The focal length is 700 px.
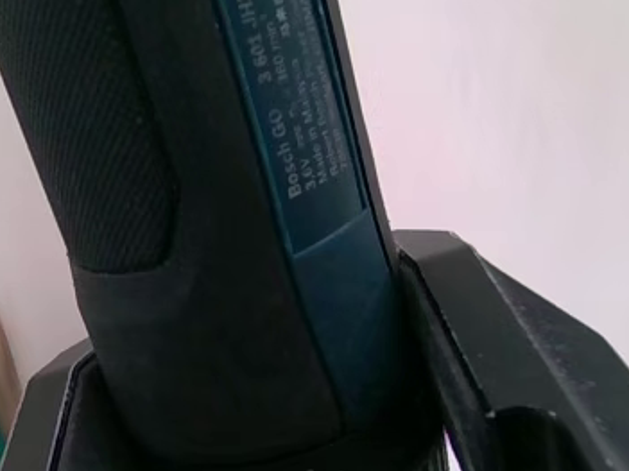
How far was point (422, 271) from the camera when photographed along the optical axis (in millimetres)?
76

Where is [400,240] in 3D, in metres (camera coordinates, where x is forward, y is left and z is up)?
(0.084, -0.010, -0.001)

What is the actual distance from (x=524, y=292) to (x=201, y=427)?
0.04 m

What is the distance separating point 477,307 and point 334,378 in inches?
0.60

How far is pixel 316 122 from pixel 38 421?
0.136 ft

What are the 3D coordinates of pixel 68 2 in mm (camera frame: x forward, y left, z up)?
(56, 20, 19)

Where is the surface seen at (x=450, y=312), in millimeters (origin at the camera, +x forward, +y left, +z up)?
(70, -13, -7)

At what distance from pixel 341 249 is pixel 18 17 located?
3.5cm

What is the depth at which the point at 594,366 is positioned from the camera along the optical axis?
65mm

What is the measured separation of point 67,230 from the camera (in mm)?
66

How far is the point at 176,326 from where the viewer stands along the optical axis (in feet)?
0.21

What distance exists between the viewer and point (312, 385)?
0.225 ft

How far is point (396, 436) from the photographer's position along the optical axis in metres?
0.07

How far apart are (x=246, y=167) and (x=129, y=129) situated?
0.01 m

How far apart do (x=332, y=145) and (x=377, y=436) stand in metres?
0.03

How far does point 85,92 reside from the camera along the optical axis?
0.192 ft

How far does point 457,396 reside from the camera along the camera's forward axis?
64 mm

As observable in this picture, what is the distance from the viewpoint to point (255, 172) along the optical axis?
0.06 meters
